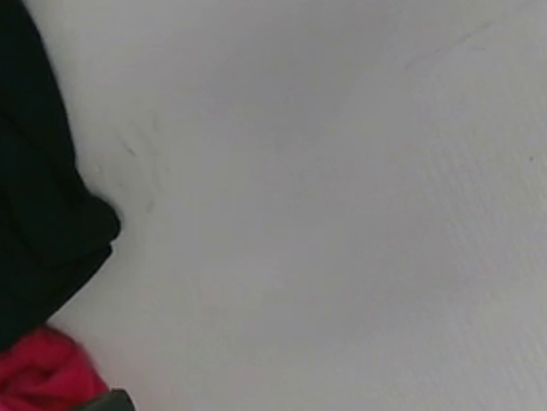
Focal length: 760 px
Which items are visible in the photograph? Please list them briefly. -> Dark fabric, red fabric, a pale surface and a small dark object at the bottom edge
Does the spot at (402, 258) fall at a range of less than 77 centimeters from the camera? -> yes
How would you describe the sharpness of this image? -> The image is somewhat soft and lacks fine detail.
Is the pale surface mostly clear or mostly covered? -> The pale surface is mostly clear.
Going by depth from the camera, is the spot at (127, 319) the nearer one relative to the worktop at (509, 133)? -> no
Estimate how far from the lens the spot at (486, 241) is. (Unit: centimetres) Round it. Number only. -> 32
